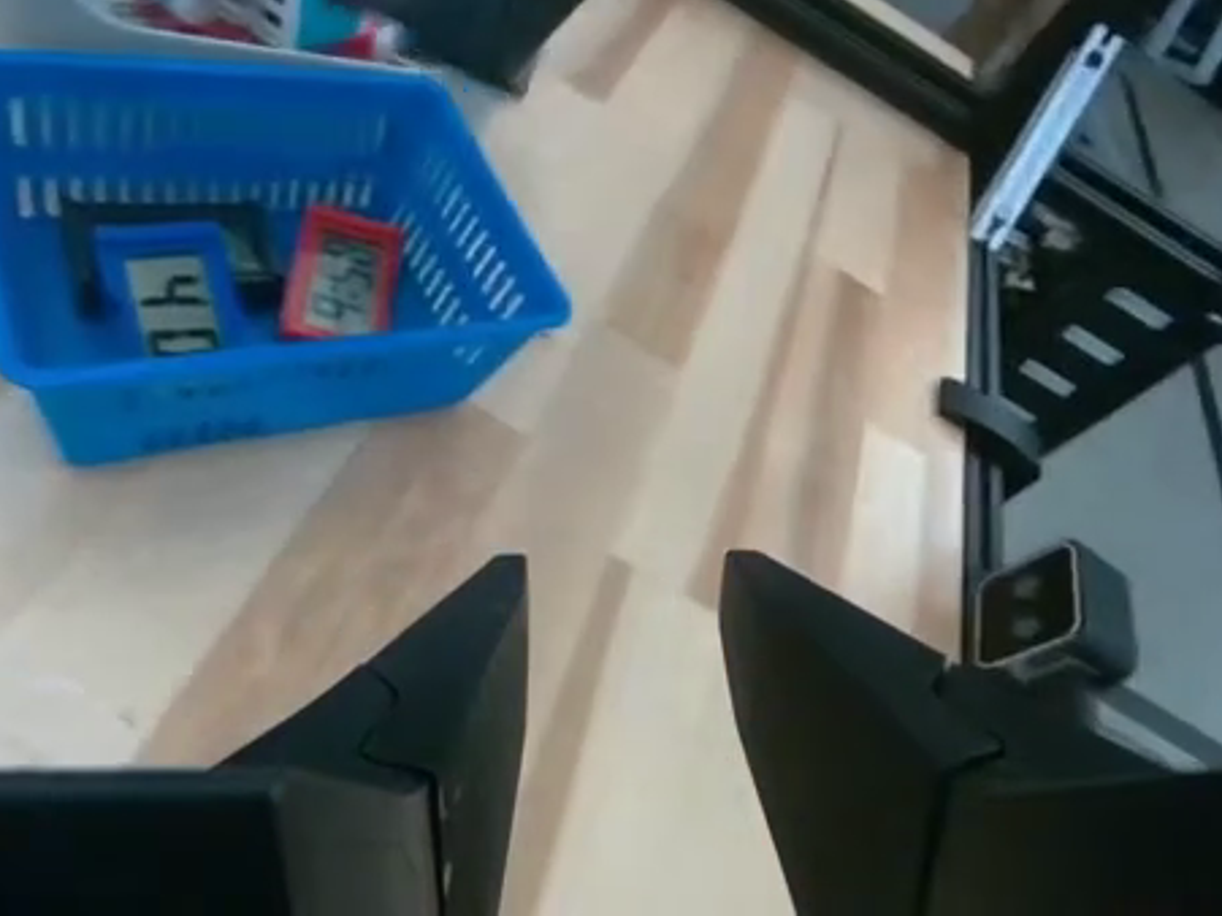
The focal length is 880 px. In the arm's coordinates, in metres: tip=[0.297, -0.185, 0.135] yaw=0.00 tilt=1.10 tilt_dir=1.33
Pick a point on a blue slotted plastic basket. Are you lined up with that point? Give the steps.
Blue slotted plastic basket: at (90, 128)
Where the gripper would land if lowered vertically: (345, 868)
Error right in the picture ≈ -0.116 m
Error up in the picture ≈ 0.183 m
Picture right, in the arm's axes = (cos(yaw), sin(yaw)) = (cos(0.00), sin(0.00)) = (1.000, 0.000)
Picture up, in the arm's axes = (-sin(yaw), cos(yaw)) = (0.000, 1.000)
Move = error right × picture right + error up × picture up = -0.116 × (1.000, 0.000) + 0.183 × (0.000, 1.000) = (-0.116, 0.183) m
Goal = tip + move = (0.297, -0.185) + (-0.116, 0.183) = (0.181, -0.002) m
Length of the move = √((-0.116)² + 0.183²) = 0.217 m
Lined up (within 0.02 m)? 0.217 ≥ 0.02, so no
